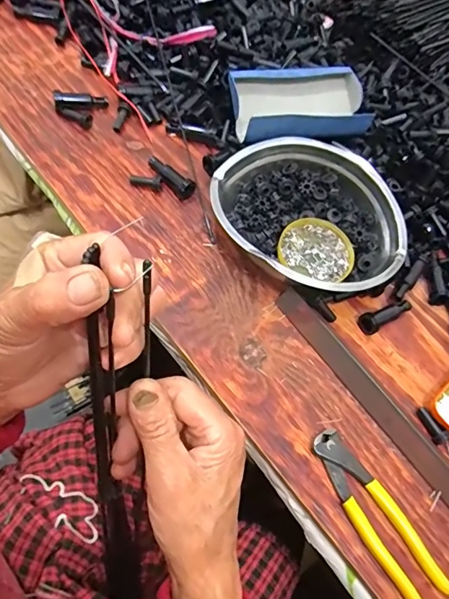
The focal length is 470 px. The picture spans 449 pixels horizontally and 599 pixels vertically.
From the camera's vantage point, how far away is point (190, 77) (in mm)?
634

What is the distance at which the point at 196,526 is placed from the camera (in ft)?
0.849

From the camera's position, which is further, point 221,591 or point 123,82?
point 123,82

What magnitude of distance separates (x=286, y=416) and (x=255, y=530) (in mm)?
257

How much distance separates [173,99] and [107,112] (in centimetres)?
9.0

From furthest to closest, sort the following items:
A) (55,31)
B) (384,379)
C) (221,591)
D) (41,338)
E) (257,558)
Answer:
(55,31) > (257,558) > (384,379) > (221,591) > (41,338)

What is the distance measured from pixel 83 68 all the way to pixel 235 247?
0.352 meters

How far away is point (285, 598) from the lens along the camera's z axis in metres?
0.591

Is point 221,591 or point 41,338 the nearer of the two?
point 41,338

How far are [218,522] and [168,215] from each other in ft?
1.231

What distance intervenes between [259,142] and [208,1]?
297 millimetres

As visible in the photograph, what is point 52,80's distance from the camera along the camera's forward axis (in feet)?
2.074

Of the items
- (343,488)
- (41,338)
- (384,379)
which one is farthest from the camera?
(384,379)

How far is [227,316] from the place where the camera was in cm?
50.7

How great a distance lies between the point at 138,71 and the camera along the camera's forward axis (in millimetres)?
639

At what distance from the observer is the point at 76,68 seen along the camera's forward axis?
25.60 inches

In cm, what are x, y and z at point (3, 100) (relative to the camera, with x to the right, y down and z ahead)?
(-28.3, -25.5, 60.1)

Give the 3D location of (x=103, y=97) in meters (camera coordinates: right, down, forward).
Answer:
(-0.159, -0.266, 0.617)

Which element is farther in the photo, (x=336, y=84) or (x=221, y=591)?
(x=336, y=84)

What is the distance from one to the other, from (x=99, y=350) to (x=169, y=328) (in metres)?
0.239

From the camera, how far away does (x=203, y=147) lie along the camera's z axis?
607 millimetres

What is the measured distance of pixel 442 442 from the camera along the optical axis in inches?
18.61

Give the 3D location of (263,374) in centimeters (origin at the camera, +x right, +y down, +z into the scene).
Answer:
(4.0, 7.8, 48.1)
